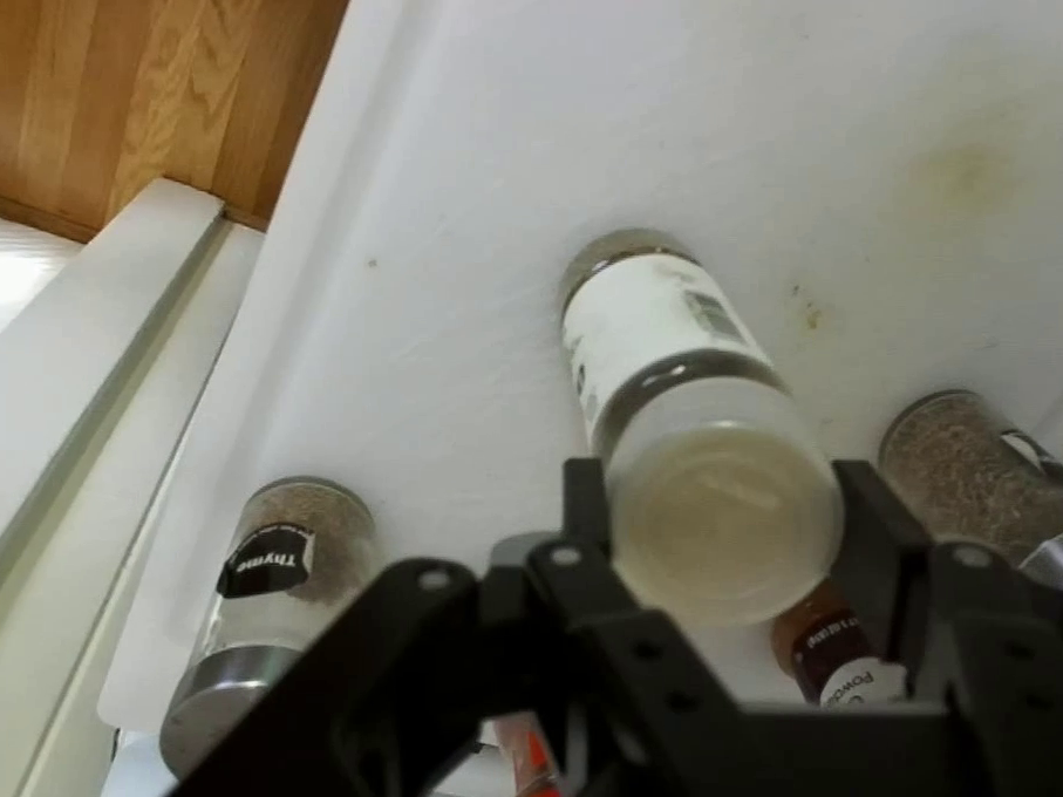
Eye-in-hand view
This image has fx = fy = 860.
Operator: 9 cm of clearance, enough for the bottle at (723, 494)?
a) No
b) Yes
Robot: b) Yes
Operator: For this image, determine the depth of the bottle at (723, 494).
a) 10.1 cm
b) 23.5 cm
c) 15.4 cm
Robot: c) 15.4 cm
